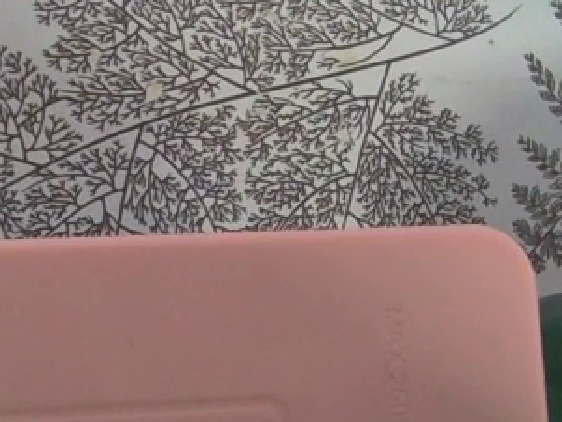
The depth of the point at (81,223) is 167mm.
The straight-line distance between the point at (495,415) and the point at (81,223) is 113mm.
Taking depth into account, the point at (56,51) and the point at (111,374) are 119mm apart.
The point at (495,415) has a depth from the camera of 72mm.
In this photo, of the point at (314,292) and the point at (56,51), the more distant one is the point at (56,51).
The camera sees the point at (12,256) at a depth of 64mm.
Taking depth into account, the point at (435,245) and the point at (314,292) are 12mm apart.
